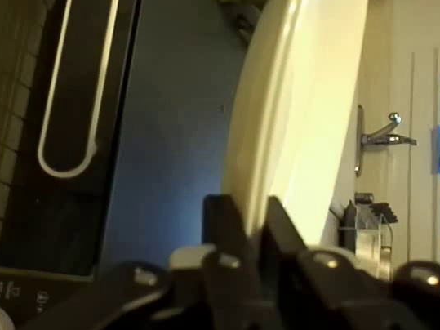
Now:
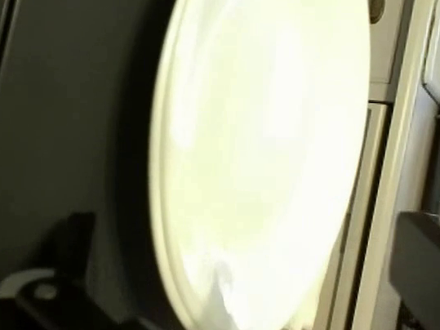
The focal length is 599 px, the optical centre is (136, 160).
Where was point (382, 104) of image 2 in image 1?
hidden
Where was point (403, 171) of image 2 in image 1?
hidden
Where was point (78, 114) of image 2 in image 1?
[136, 212]
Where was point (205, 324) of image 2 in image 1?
hidden
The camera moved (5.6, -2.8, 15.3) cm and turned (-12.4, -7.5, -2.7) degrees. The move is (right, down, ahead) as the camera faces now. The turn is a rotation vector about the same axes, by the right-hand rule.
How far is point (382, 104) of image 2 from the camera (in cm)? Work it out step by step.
In image 1: hidden, so can't triangulate
Estimated depth ≈ 133.5 cm
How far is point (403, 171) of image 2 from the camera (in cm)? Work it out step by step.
In image 1: hidden, so can't triangulate
Estimated depth ≈ 132.7 cm
